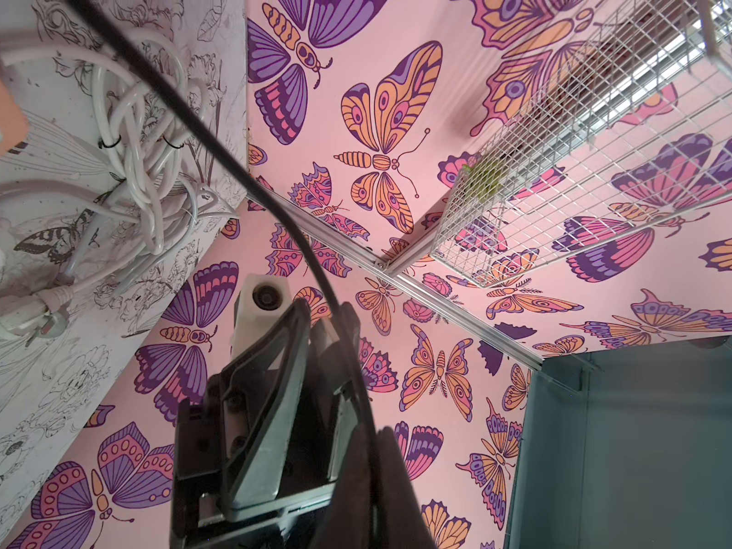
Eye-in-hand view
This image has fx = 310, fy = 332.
camera-to-surface at (241,136) distance: 53.8 centimetres
the surface at (423,137) distance to camera: 46.1 centimetres
estimated depth of the surface at (281,292): 23.5 centimetres
distant one of the surface at (698,264), the surface at (577,151): the surface at (698,264)
